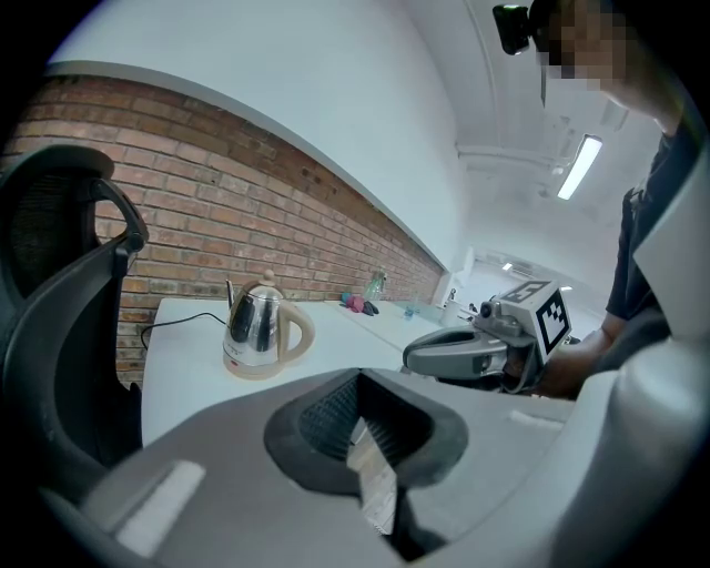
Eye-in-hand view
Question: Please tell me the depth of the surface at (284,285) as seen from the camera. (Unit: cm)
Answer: 79.2 centimetres.

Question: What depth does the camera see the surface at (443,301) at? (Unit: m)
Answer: 3.182 metres.

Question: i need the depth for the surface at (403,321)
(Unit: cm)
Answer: 116.2 centimetres.

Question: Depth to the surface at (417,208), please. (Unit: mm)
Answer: 1258 millimetres.

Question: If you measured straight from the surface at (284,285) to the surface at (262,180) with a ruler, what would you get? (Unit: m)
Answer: 0.487 metres.

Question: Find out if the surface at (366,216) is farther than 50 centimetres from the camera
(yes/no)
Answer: Yes.

